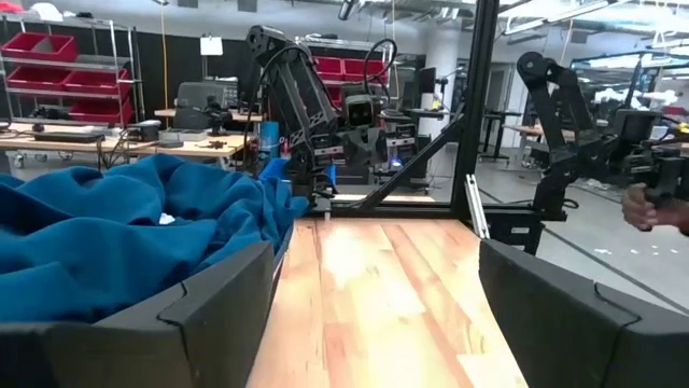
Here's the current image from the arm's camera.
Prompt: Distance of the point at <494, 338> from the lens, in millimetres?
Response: Close to 401 millimetres.

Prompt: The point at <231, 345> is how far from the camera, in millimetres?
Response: It's roughly 77 millimetres from the lens.

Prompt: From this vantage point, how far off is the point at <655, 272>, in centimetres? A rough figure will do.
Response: I'd estimate 259 centimetres.

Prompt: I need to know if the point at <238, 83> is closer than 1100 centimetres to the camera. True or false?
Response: true

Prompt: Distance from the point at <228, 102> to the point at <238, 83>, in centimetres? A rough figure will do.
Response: It comes to 215 centimetres.

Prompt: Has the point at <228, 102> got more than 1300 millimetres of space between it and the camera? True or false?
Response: true

